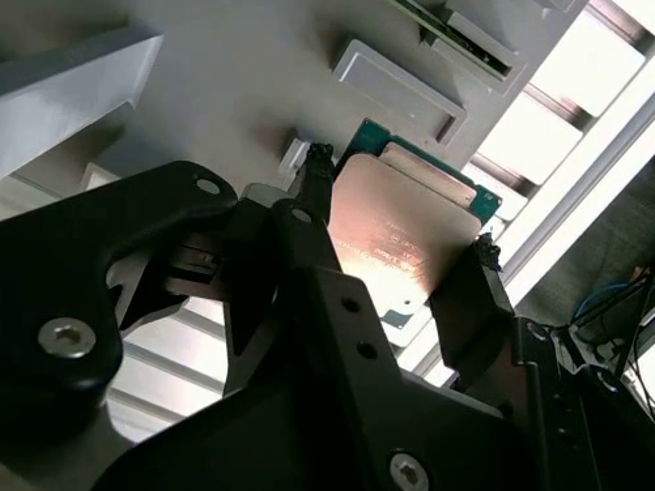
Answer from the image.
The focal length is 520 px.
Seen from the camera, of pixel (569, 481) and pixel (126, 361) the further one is pixel (126, 361).
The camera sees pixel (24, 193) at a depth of 26 cm.
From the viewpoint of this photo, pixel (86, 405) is 6 cm away.
